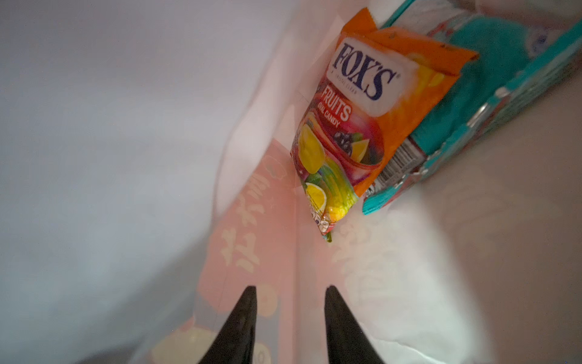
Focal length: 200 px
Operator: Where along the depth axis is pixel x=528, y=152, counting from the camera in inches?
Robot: 5.8
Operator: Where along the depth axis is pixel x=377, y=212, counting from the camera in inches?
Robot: 8.4
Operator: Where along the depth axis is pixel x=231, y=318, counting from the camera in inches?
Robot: 2.9
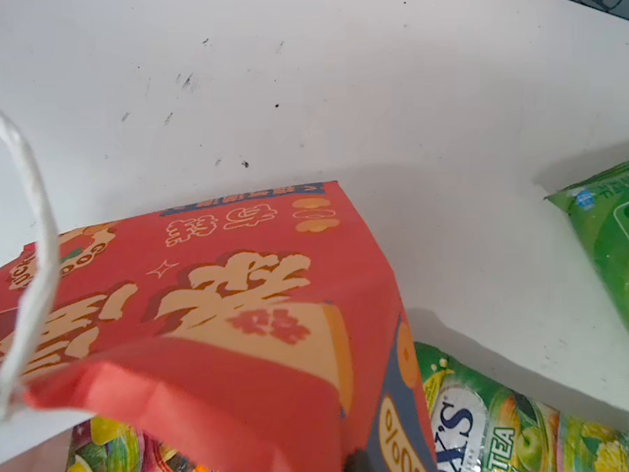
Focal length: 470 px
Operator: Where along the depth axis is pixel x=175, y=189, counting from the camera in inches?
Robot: 15.6
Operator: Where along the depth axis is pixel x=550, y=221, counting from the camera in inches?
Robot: 13.7
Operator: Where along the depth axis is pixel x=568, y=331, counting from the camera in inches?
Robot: 12.8
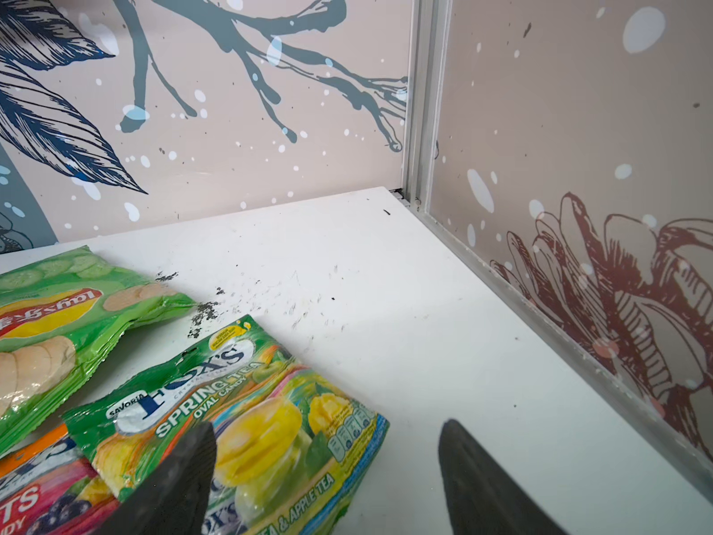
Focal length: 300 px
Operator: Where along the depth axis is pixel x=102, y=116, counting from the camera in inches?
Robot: 14.2
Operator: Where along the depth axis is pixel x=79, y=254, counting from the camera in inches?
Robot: 12.7
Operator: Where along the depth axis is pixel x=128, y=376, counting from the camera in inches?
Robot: 9.3
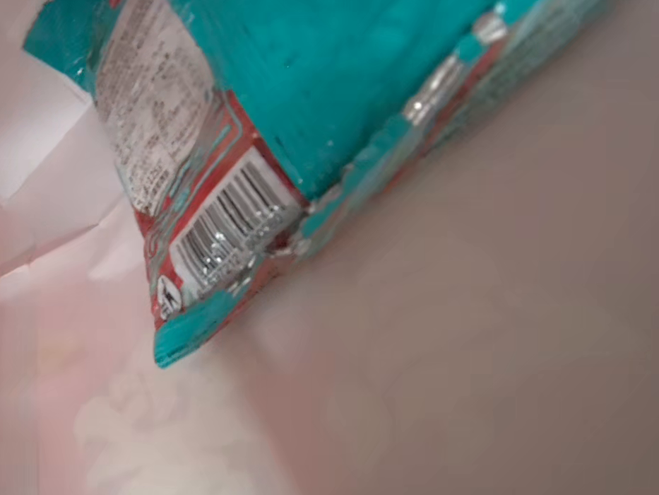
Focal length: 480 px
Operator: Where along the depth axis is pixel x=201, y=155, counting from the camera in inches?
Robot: 4.5
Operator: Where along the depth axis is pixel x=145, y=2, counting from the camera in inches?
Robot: 4.9
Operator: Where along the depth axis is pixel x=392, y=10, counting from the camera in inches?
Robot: 3.6
